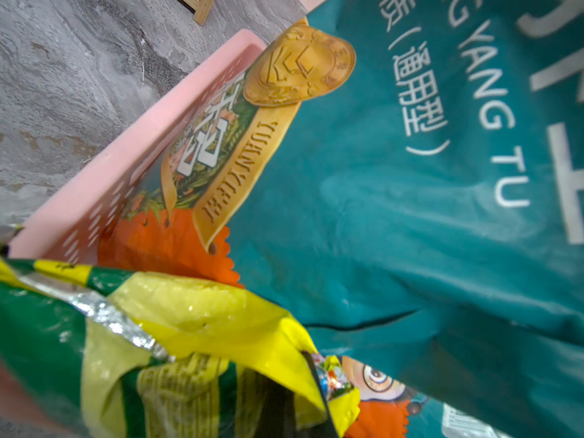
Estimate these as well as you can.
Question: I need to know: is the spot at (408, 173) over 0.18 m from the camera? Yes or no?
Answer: no

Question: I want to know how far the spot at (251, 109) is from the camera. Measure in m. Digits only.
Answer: 0.105

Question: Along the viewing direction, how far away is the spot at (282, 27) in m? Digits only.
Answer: 0.395

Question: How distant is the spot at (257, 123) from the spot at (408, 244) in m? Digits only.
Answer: 0.072

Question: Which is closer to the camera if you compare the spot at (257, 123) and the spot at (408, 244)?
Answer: spot at (408, 244)

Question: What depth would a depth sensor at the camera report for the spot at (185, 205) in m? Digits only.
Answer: 0.103

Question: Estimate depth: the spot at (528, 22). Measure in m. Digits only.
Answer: 0.066

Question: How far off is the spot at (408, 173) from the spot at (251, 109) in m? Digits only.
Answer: 0.068

